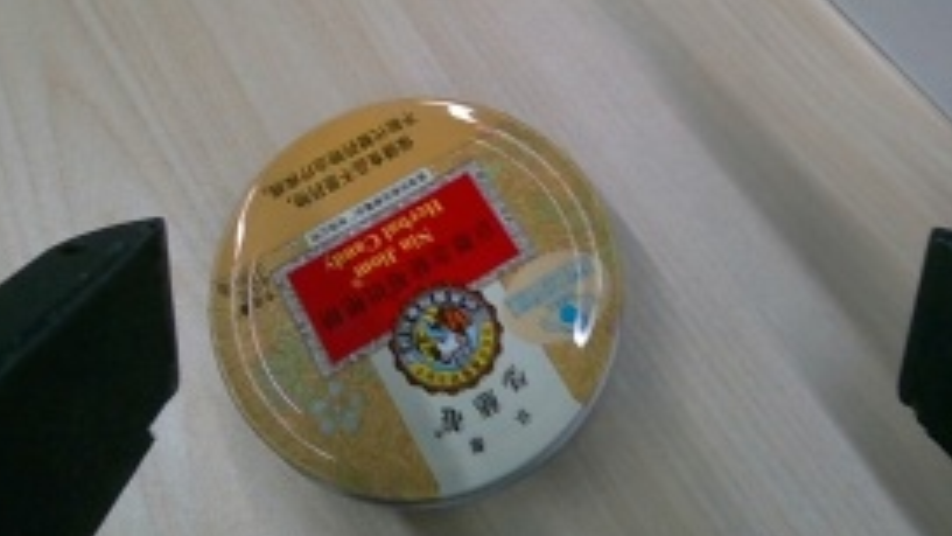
Operator: Measure the width of the round tin from the image. (in cm) Format: JSON
Robot: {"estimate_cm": 6.9}
Operator: What's the camera depth reading for the round tin? (in cm) Format: JSON
Robot: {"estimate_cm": 12.9}
